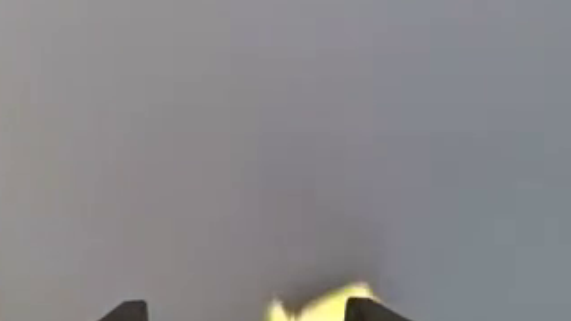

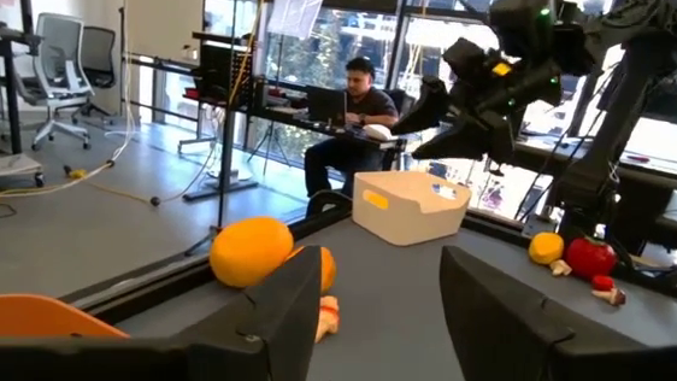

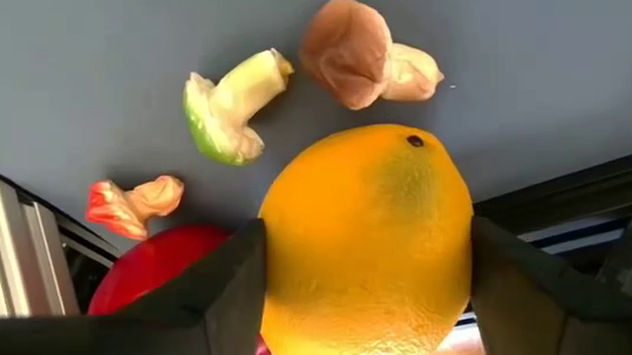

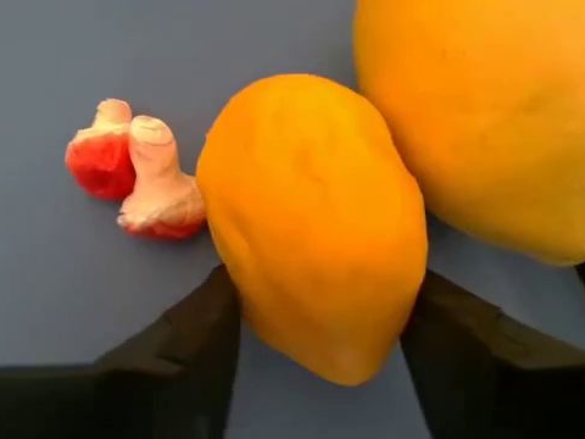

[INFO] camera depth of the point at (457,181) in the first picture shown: 154 millimeters
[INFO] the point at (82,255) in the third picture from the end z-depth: 2003 millimeters
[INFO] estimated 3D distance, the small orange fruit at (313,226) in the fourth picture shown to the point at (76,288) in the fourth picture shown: 83 millimeters
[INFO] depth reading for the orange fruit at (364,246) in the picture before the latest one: 85 millimeters
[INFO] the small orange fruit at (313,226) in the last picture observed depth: 81 millimeters
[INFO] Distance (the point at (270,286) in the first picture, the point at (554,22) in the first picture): 96 millimeters
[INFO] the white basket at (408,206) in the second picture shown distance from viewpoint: 589 millimeters
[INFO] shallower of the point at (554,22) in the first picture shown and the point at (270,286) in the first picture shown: The point at (554,22) in the first picture shown
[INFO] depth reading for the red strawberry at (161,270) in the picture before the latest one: 125 millimeters
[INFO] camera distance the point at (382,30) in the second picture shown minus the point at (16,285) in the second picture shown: 1780 millimeters
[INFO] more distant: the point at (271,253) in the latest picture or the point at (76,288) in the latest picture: The point at (76,288) in the latest picture
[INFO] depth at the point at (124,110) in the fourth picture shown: 131 millimeters
